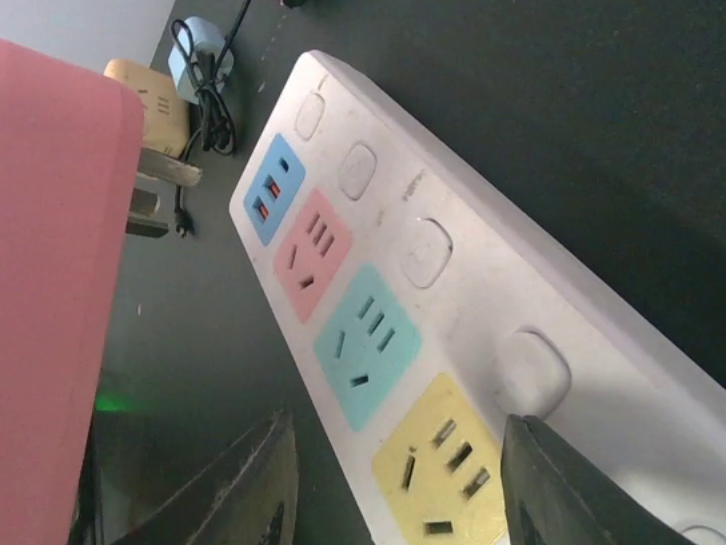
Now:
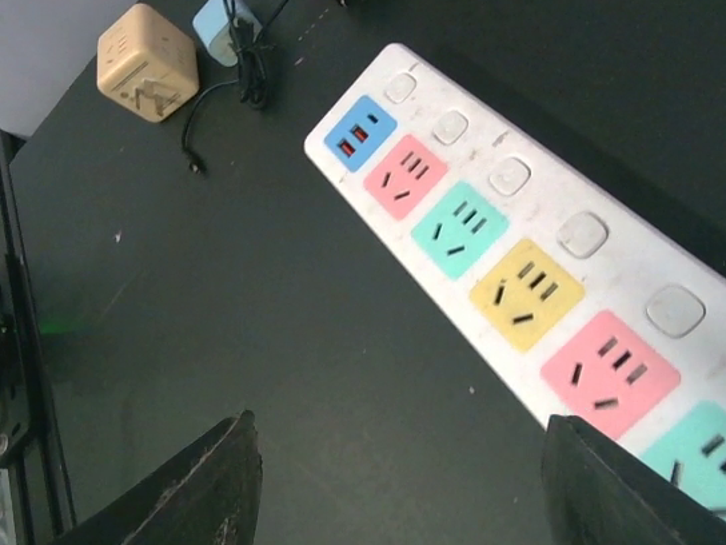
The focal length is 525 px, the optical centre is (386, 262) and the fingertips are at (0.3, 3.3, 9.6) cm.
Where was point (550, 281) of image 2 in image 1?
[477, 463]
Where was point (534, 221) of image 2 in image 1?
[455, 340]
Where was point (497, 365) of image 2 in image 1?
out of view
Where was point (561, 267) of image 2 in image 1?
[492, 438]
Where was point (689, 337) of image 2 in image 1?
out of view
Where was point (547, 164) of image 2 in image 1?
[474, 231]
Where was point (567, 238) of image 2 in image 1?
[499, 381]
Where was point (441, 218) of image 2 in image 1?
[344, 323]
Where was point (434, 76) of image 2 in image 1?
[342, 92]
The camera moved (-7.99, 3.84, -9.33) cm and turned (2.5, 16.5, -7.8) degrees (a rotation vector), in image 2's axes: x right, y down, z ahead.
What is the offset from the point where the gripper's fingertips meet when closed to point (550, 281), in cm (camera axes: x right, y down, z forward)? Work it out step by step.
Same point in image 1: (477, 463)
Lens distortion: small
Corrected for the turn = (477, 463) rotated by (-2.5, -16.5, 7.8) degrees = (295, 490)
Disparity in x = 295 - 550 = -255 px
Pixels from centre = 295 - 386 = -91 px
Depth = (focal length × move right - pixels from centre × move ahead) / disparity = (525 × (-7.99) - (-91) × (-9.33)) / (-255) = (-4194.75 - 849.03) / (-255) = -5043.78 / (-255) = 19.8 cm
Right of the camera = (x - centre x) × depth / focal length = (550 - 386) × 19.8 / 525 = 6.2 cm
Down from the camera = (y - centre y) × depth / focal length = (281 - 262) × 19.8 / 525 = 0.7 cm
Offset = (right, down, depth) - fingertips = (6.2, 0.7, 19.8) - (0.3, 3.3, 9.6) = (5.9, -2.6, 10.2) cm
Between the fingers? no
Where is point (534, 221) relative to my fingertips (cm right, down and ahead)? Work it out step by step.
Same point in image 1: (455, 340)
Lens distortion: small
Corrected for the turn = (455, 340) rotated by (-2.5, -16.5, 7.8) degrees = (290, 363)
Disparity in x = 290 - 534 = -244 px
Pixels from centre = 290 - 386 = -96 px
Depth = (focal length × move right - pixels from centre × move ahead) / disparity = (525 × (-7.99) - (-96) × (-9.33)) / (-244) = (-4194.75 - 895.68) / (-244) = -5090.43 / (-244) = 20.9 cm
Right of the camera = (x - centre x) × depth / focal length = (534 - 386) × 20.9 / 525 = 5.9 cm
Down from the camera = (y - centre y) × depth / focal length = (221 - 262) × 20.9 / 525 = -1.6 cm
Offset = (right, down, depth) - fingertips = (5.9, -1.6, 20.9) - (0.3, 3.3, 9.6) = (5.6, -4.9, 11.3) cm
Between the fingers? no
